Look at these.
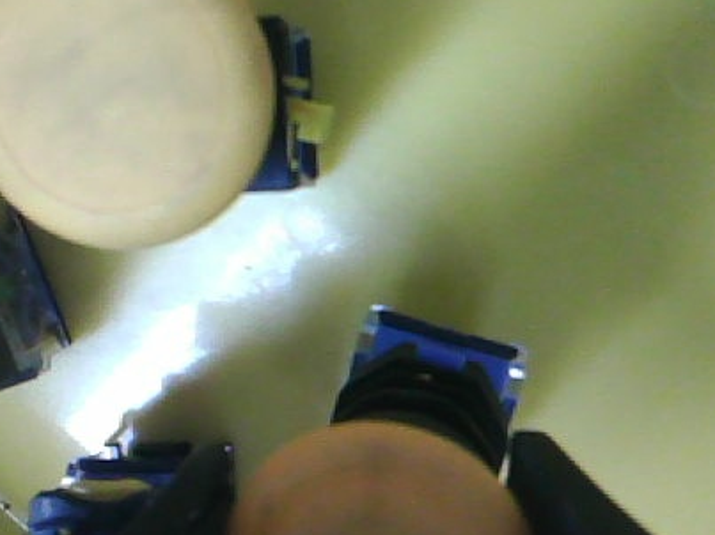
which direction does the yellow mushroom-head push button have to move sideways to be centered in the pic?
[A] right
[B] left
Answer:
A
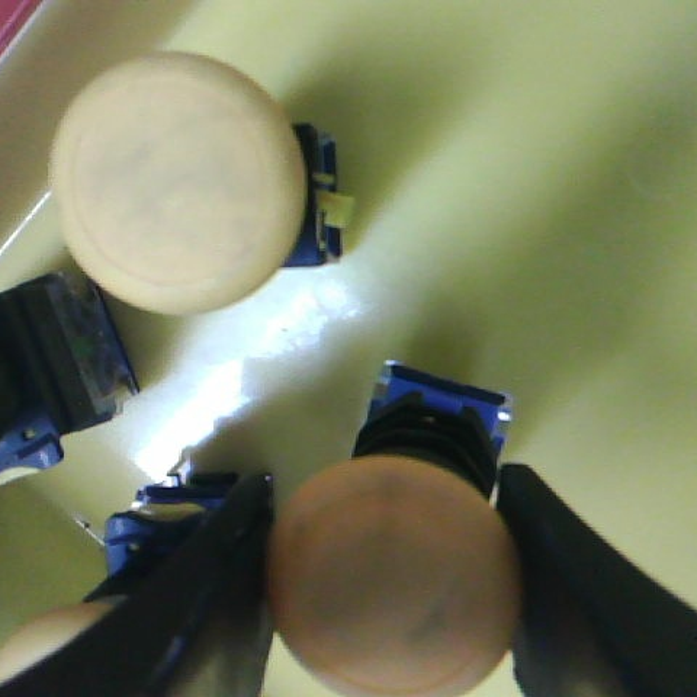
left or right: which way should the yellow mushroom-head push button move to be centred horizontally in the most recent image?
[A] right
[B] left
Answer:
A
